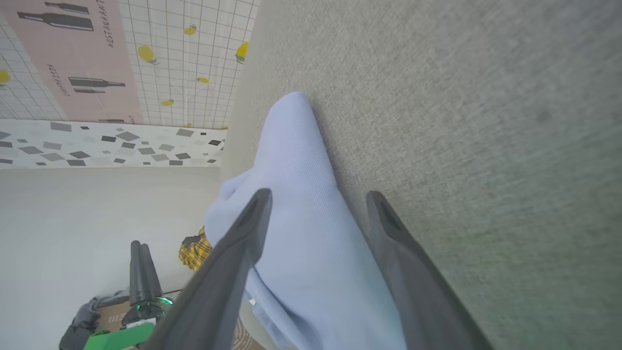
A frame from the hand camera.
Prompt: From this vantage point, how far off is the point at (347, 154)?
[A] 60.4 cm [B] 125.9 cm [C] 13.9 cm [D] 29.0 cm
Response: [C]

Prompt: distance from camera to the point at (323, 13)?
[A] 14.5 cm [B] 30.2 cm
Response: [A]

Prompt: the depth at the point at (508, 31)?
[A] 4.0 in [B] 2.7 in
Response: [B]

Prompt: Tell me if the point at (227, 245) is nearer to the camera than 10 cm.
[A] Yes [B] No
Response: [A]

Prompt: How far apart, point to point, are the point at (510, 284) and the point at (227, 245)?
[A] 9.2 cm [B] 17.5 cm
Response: [A]

